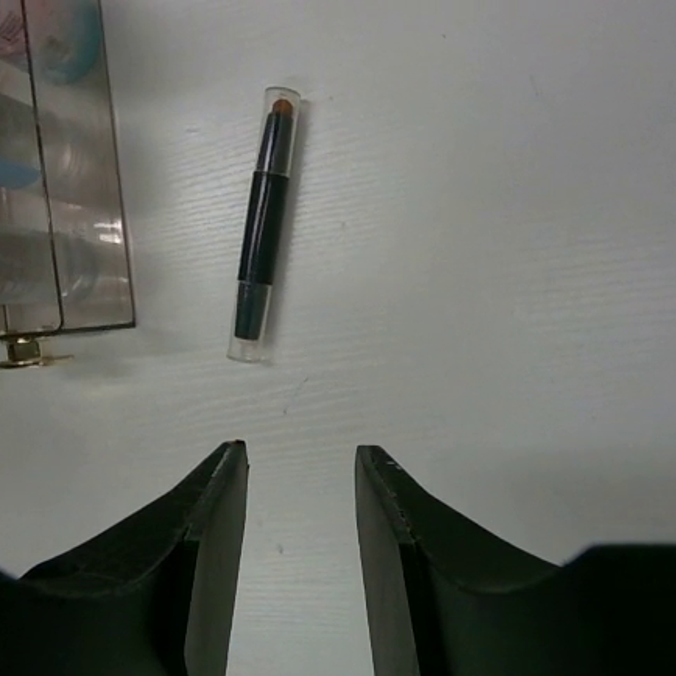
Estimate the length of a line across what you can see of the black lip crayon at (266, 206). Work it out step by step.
Real span ≈ 12.2 cm
Opposite edges: (244, 362), (284, 88)
Span in the image = √((284 - 244)² + (362 - 88)²) = 277 px
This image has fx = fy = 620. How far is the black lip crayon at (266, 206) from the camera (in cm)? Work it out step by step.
Distance from the camera = focal length · real span / span in the image = 620 · 12.2 / 277 = 27.3 cm
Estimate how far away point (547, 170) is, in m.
0.249
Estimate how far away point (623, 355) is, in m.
0.248
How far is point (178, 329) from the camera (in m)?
0.302
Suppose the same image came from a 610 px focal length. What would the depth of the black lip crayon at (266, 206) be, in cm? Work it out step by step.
Distance from the camera = focal length · real span / span in the image = 610 · 12.2 / 277 = 26.9 cm
